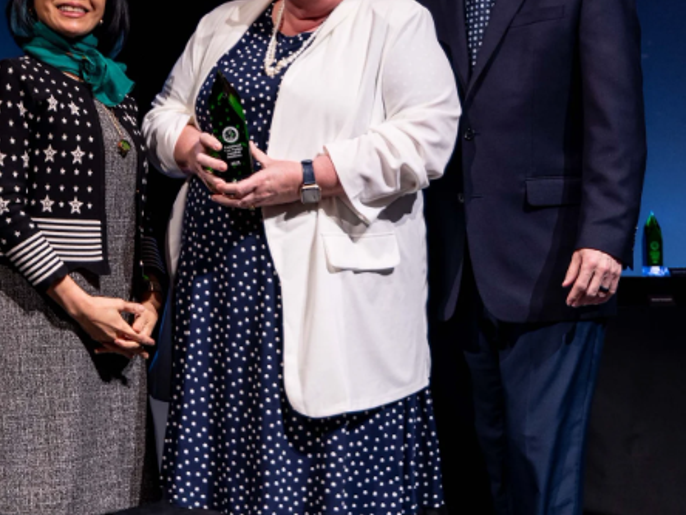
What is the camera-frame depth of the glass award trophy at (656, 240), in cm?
476.2
